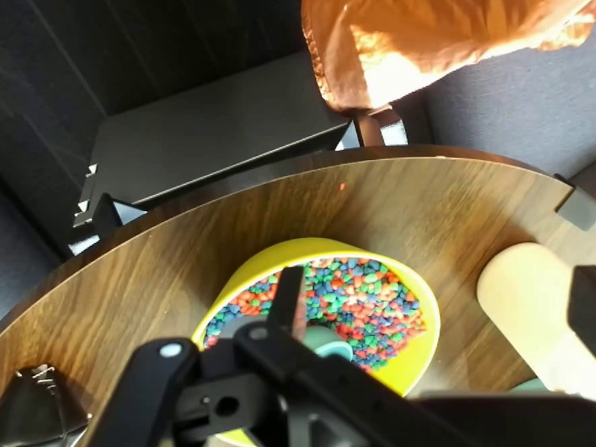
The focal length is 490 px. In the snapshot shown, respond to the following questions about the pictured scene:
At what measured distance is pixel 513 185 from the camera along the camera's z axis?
390 millimetres

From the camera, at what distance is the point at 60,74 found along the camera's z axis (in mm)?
1220

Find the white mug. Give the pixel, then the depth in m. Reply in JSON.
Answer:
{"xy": [523, 290], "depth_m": 0.379}

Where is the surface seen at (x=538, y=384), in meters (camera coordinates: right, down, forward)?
(0.273, 0.183, 0.536)

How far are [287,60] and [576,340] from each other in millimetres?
917

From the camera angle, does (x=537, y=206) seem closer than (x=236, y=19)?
Yes

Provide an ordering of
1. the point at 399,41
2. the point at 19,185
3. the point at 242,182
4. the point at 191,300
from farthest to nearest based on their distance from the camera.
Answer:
the point at 19,185
the point at 399,41
the point at 191,300
the point at 242,182

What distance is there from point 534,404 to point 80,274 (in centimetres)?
31.2

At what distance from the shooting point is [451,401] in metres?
0.094

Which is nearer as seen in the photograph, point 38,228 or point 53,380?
point 53,380

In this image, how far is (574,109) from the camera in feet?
3.135

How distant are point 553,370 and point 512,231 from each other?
120 millimetres

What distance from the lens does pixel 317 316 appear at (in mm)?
368

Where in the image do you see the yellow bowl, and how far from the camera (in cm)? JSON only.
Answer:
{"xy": [268, 261], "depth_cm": 33.1}

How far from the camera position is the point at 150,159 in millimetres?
955

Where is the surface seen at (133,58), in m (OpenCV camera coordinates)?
(-0.392, -0.398, 1.229)

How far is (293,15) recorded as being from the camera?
48.50 inches

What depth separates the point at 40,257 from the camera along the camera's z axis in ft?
4.558

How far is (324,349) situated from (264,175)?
0.446 ft

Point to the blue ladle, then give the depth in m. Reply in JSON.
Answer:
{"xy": [326, 341], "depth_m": 0.368}

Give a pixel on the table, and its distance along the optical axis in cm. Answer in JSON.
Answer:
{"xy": [398, 196], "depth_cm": 36.8}
